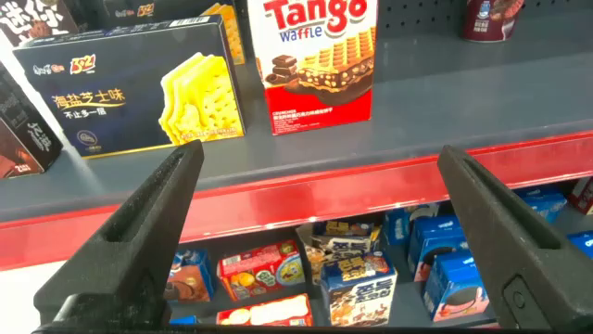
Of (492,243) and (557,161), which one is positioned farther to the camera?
(557,161)

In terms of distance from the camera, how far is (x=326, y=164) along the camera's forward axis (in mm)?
247

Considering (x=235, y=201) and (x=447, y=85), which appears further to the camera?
(x=447, y=85)

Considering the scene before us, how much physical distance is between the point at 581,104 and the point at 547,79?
6.0cm

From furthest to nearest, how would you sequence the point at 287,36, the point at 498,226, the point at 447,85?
the point at 447,85
the point at 287,36
the point at 498,226

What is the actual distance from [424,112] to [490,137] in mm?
59

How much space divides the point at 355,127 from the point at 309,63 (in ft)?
0.229

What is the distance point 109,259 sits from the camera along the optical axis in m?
0.071

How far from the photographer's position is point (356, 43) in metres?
0.249

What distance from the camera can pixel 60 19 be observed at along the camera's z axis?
34.2 centimetres

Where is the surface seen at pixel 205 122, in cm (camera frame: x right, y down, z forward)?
(-8.4, -4.5, 28.4)

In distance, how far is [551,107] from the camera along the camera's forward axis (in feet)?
0.895

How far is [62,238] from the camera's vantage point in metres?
0.254

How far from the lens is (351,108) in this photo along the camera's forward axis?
0.916 feet

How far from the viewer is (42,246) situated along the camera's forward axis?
257 millimetres

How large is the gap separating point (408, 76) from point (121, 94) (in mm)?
296

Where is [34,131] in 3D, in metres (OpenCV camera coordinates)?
(-0.237, -0.036, 0.273)

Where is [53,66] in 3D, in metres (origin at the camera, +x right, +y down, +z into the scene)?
(-0.199, -0.086, 0.247)

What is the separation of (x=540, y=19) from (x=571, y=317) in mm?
563

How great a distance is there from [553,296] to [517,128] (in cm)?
23.3

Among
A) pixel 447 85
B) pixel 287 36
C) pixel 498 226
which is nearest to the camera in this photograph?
pixel 498 226

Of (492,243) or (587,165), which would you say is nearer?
(492,243)

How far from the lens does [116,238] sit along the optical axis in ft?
0.262
